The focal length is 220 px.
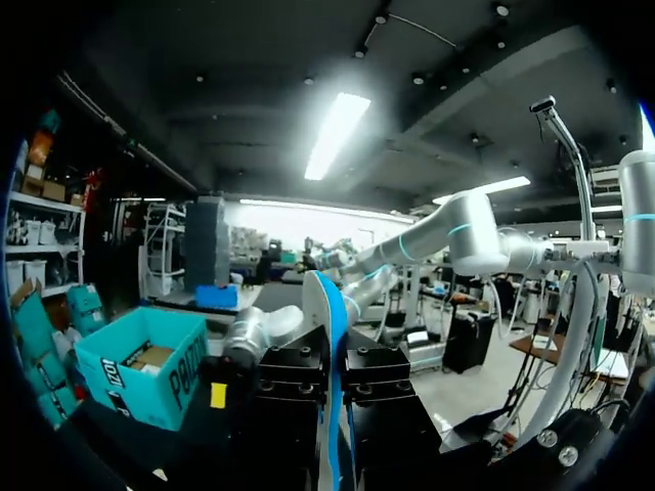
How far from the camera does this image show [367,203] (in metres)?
4.81

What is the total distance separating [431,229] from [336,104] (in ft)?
5.53

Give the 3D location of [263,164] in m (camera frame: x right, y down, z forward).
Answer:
(-1.376, -1.710, 3.822)

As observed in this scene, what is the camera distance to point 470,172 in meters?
3.15

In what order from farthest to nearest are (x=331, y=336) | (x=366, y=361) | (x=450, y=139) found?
(x=450, y=139) > (x=331, y=336) > (x=366, y=361)

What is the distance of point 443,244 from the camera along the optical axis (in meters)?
0.47

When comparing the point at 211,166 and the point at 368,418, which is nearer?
the point at 368,418

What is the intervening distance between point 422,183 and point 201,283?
13.504ft

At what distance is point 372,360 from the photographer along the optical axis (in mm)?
78

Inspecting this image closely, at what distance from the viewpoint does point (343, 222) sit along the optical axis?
4.91 meters

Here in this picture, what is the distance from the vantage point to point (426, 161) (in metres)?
3.12

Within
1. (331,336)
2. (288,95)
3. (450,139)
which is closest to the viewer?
(331,336)

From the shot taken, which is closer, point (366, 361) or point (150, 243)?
point (366, 361)

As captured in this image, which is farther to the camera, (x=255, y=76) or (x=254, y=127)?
(x=254, y=127)

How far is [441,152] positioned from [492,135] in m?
0.88

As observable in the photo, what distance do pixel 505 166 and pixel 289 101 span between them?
11.966 feet

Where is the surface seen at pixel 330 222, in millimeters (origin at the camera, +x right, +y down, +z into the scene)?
(-90, -662, 4876)

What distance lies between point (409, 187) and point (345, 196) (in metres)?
1.46

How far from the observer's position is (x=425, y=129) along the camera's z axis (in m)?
2.16

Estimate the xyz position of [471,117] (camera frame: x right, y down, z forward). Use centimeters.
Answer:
(172.7, -169.6, 191.8)

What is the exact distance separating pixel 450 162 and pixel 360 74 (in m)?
2.18

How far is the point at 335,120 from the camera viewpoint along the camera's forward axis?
1804mm

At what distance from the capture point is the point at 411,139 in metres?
2.46
